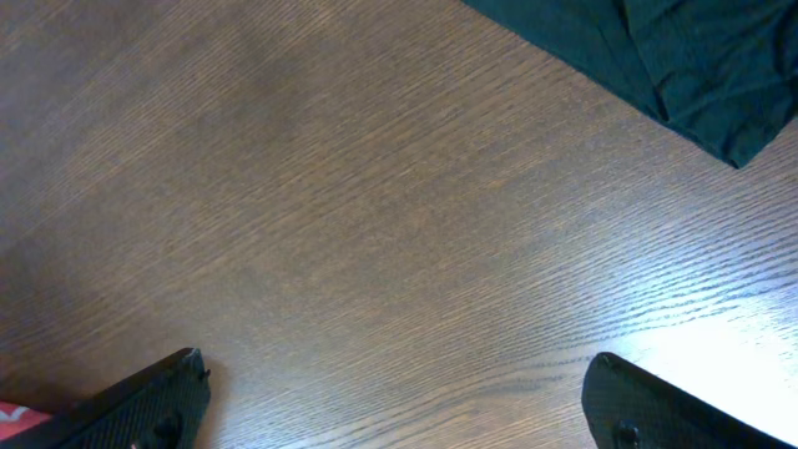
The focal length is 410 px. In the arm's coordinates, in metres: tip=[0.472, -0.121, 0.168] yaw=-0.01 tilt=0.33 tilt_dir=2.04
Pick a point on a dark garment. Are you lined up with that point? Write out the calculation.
Dark garment: at (693, 57)
Where the gripper would land: (438, 240)
Error right in the image ≈ 0.141 m
Error up in the image ≈ 0.109 m
Image right, in the arm's axes = (cos(yaw), sin(yaw)) = (cos(-0.01), sin(-0.01)) = (1.000, -0.010)
Image up, in the arm's axes = (-sin(yaw), cos(yaw)) = (0.010, 1.000)
Move = error right × image right + error up × image up = 0.141 × (1.000, -0.010) + 0.109 × (0.010, 1.000) = (0.142, 0.108) m
New position = tip + move = (0.472, -0.121) + (0.142, 0.108) = (0.614, -0.013) m
Length of the move = √(0.142² + 0.108²) = 0.178 m
Lined up (within 0.02 m)? 0.178 ≥ 0.02, so no
